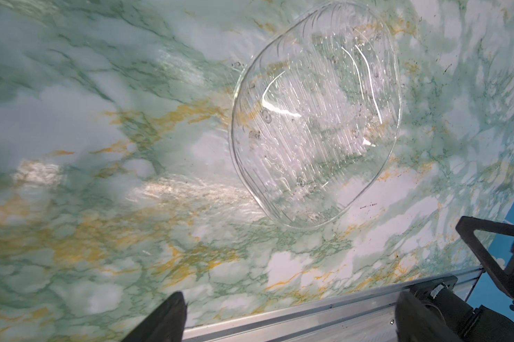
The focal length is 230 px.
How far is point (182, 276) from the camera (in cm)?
17.0
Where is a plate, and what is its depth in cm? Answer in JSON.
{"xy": [317, 114], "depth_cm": 18.3}
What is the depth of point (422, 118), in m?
0.259
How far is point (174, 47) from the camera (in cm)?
12.1
